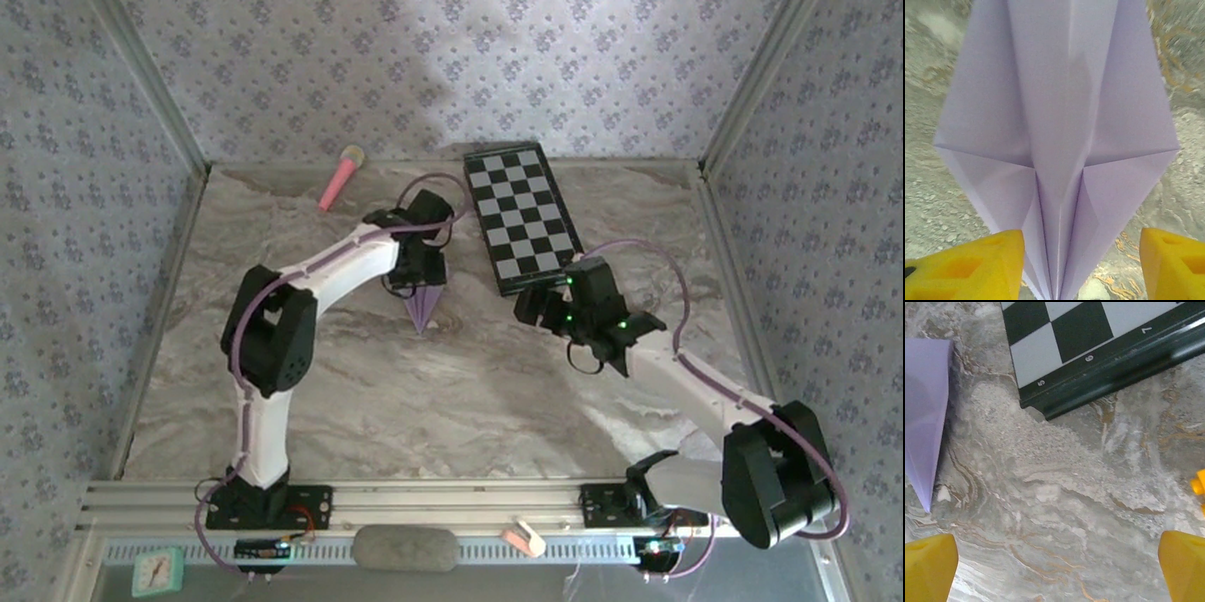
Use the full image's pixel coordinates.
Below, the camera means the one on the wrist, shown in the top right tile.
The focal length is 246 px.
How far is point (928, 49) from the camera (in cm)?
13.3
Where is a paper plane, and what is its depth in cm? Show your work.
Position in the image: (1062, 125)
Edges: (936, 150), (1177, 150)
Apparent size = 1177 - 936 = 241 px
Actual size ~ 11.7 cm
Depth = focal length * actual size / apparent size = 246 * 11.7 / 241 = 11.9 cm
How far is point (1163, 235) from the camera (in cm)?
8.1
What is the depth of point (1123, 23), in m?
0.121
